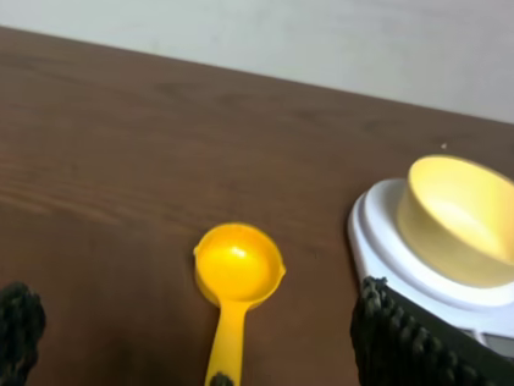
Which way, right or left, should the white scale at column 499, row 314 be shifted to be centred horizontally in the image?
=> Left.
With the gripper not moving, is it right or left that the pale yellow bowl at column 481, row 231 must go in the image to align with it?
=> Left.
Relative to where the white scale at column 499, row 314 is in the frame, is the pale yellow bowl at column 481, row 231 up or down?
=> Up.
